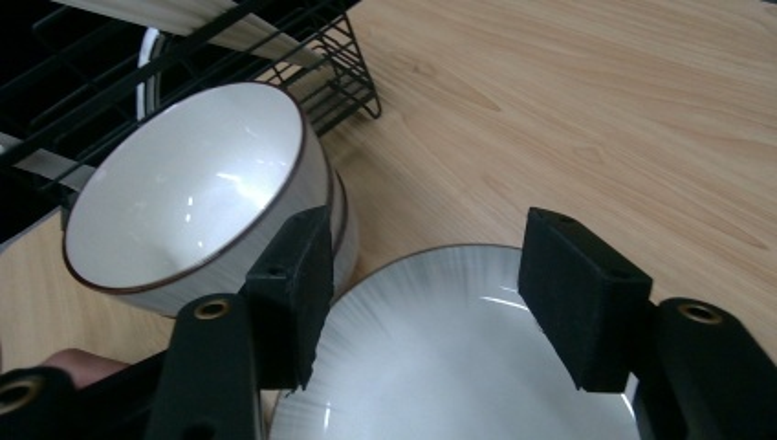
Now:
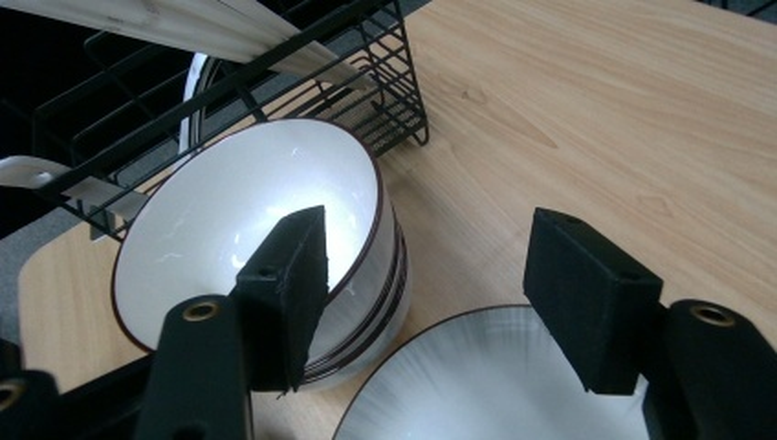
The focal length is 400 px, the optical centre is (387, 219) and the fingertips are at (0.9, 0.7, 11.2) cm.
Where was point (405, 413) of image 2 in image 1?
[359, 357]
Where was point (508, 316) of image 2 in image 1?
[446, 256]
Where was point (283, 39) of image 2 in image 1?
[220, 12]
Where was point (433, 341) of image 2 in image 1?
[377, 284]
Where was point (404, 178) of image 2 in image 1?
[358, 149]
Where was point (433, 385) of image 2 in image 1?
[381, 327]
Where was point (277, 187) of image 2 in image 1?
[225, 154]
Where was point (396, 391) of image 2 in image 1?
[347, 334]
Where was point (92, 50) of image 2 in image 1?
[42, 35]
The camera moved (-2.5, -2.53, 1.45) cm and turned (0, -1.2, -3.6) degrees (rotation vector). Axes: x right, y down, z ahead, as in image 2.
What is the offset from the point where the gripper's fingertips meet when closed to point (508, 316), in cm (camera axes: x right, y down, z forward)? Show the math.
Same point in image 1: (446, 256)
Lens distortion: small
Corrected for the turn = (446, 256) rotated by (0, 1.2, 3.6) degrees = (452, 260)
Disparity in x = 452 − 508 = -56 px
Pixels from centre = 452 − 387 = 65 px
Depth = (focal length × move right − pixels from centre × move ahead) / disparity = (400 × (-2.5) − 65 × 1.45) / (-56) = (-1000 − 94.25) / (-56) = -1094.25 / (-56) = 19.5 cm
Right of the camera = (x − centre x) × depth / focal length = (508 − 387) × 19.5 / 400 = 5.9 cm
Down from the camera = (y − centre y) × depth / focal length = (316 − 219) × 19.5 / 400 = 4.7 cm
Offset = (right, down, depth) − fingertips = (5.9, 4.7, 19.5) − (0.9, 0.7, 11.2) = (5.0, 4.0, 8.3) cm
Between the fingers? no
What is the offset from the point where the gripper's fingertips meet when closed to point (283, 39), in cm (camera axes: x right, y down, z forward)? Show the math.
Same point in image 1: (220, 12)
Lens distortion: small
Corrected for the turn = (220, 12) rotated by (0, 1.2, 3.6) degrees = (243, 4)
Disparity in x = 243 − 283 = -40 px
Pixels from centre = 243 − 387 = -144 px
Depth = (focal length × move right − pixels from centre × move ahead) / disparity = (400 × (-2.5) − (-144) × 1.45) / (-40) = (-1000 − (-208.8)) / (-40) = -791.2 / (-40) = 19.8 cm
Right of the camera = (x − centre x) × depth / focal length = (283 − 387) × 19.8 / 400 = -5.1 cm
Down from the camera = (y − centre y) × depth / focal length = (39 − 219) × 19.8 / 400 = -8.9 cm
Offset = (right, down, depth) − fingertips = (-5.1, -8.9, 19.8) − (0.9, 0.7, 11.2) = (-6.0, -9.6, 8.6) cm
Between the fingers? no
